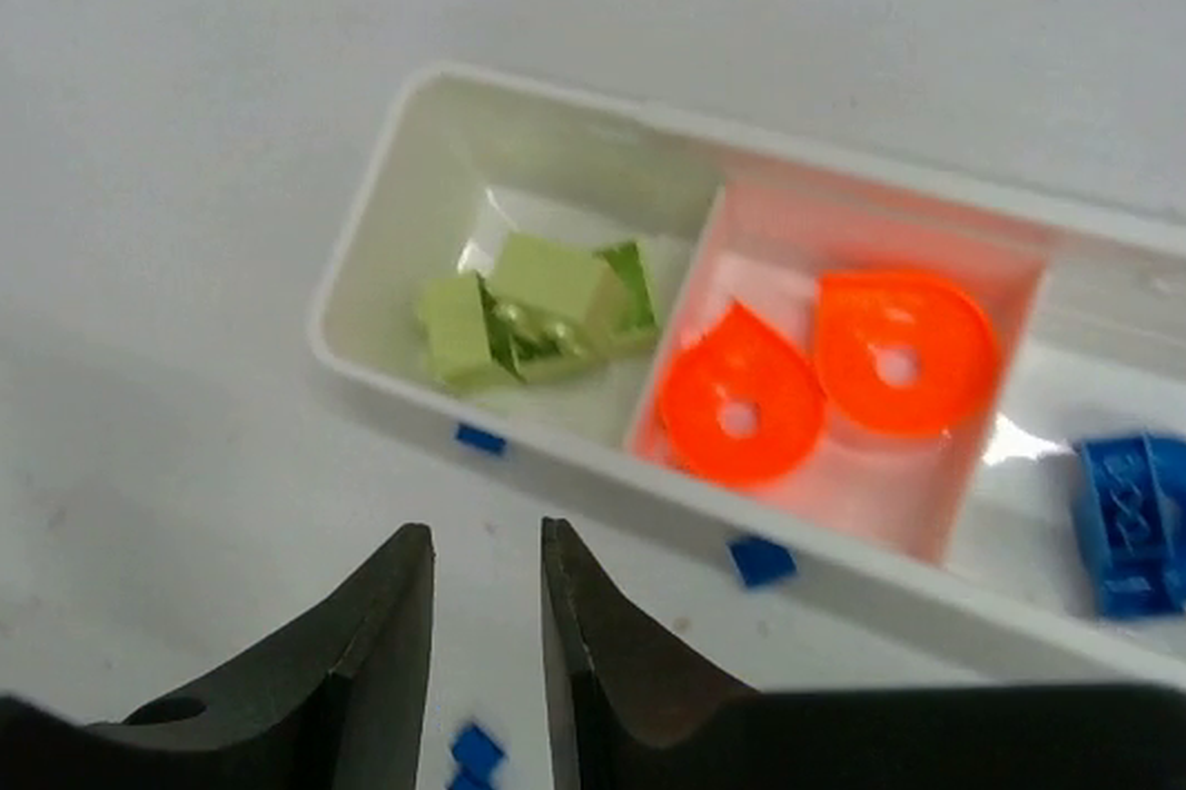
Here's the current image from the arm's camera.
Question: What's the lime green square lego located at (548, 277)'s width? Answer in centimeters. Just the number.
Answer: 2.2

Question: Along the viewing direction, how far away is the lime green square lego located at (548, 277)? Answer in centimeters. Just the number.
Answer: 24.6

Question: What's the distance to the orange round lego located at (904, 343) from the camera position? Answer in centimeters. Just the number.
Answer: 24.8

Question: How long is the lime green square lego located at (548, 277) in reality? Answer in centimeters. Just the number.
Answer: 4.1

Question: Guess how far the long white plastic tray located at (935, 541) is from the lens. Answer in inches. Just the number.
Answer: 9.2

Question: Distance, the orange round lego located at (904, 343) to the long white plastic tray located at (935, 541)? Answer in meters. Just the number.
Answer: 0.056

